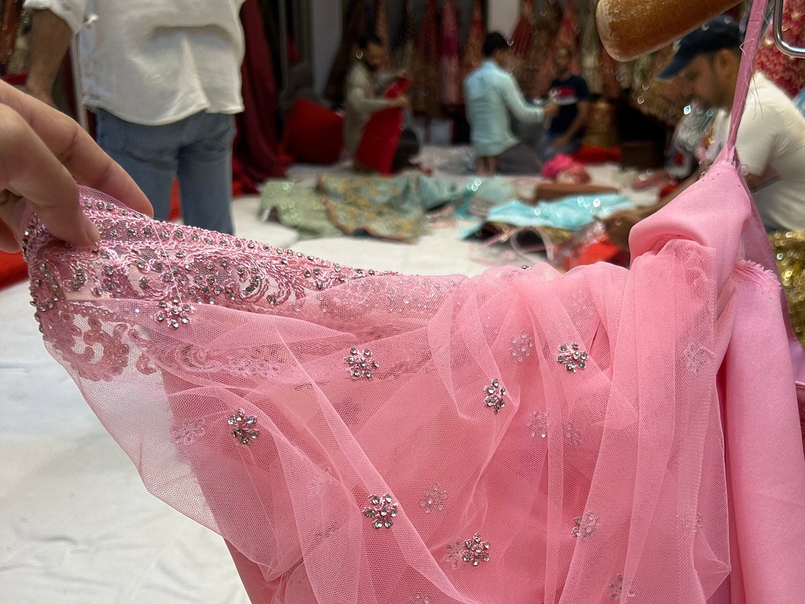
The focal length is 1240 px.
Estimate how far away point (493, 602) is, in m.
1.384
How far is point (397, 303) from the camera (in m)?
1.401
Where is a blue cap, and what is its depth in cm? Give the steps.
Position in the image: (703, 43)
Edges: (657, 77), (736, 22)
Apparent span = sqrt((736 - 657)**2 + (77 - 22)**2) = 96 px
Actual span ~ 24.0 cm
Distance = focal length * actual span / apparent span = 1240 * 24.0 / 96 = 310.0 cm
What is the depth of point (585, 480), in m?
1.390
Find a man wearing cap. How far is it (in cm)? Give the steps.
Position in the image: (758, 133)
Edges: (693, 32), (792, 227)
Apparent span = sqrt((792 - 693)**2 + (227 - 32)**2) = 219 px
Actual span ~ 52.7 cm
Distance = focal length * actual span / apparent span = 1240 * 52.7 / 219 = 298.4 cm
